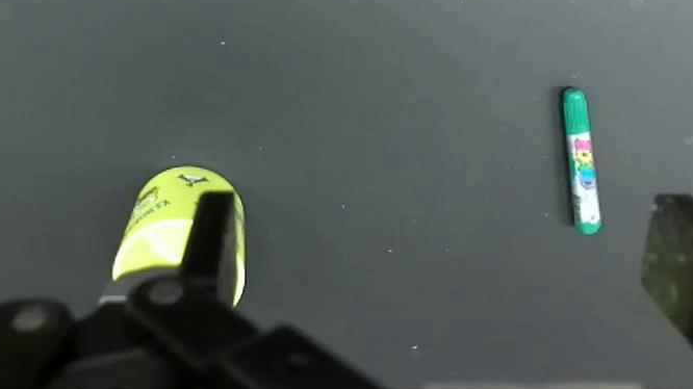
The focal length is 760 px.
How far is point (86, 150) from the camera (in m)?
0.572
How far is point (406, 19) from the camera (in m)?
0.555
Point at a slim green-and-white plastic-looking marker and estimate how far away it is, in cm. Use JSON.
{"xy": [584, 170], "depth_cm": 58.5}
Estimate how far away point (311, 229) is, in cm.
60.6
